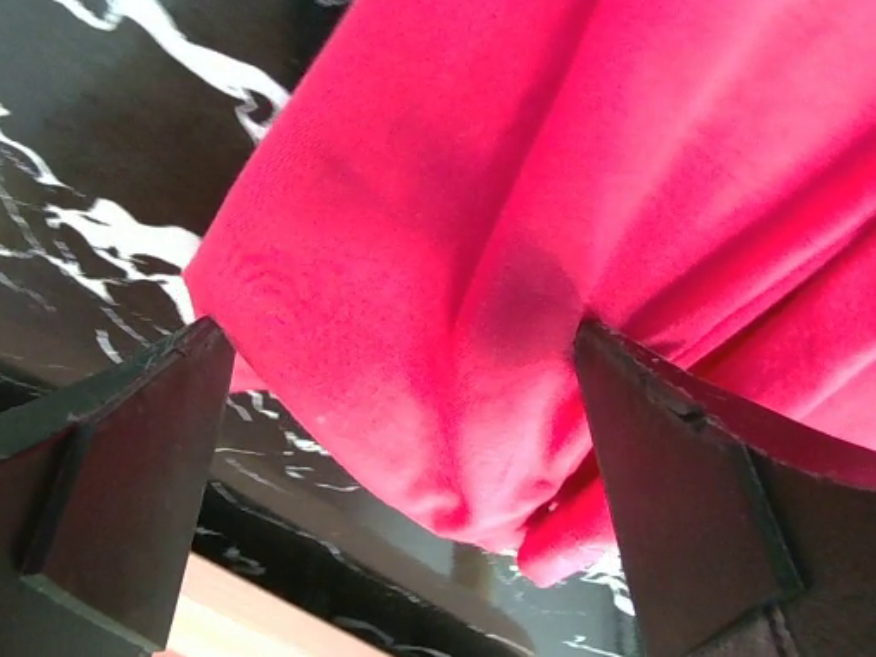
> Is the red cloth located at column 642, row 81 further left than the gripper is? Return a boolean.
false
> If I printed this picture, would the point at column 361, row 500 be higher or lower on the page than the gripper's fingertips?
lower
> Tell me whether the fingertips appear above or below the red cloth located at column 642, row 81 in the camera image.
below
